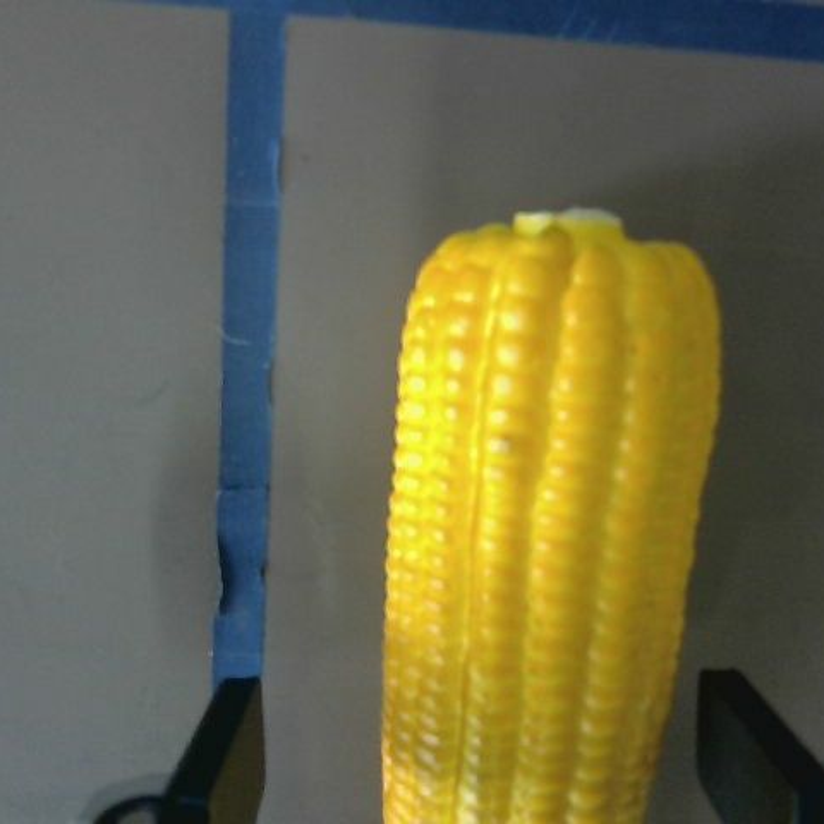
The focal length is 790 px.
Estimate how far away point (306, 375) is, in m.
0.153
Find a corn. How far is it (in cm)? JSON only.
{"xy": [558, 364], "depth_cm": 11.0}
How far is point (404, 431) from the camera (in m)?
0.126
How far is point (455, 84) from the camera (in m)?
0.143
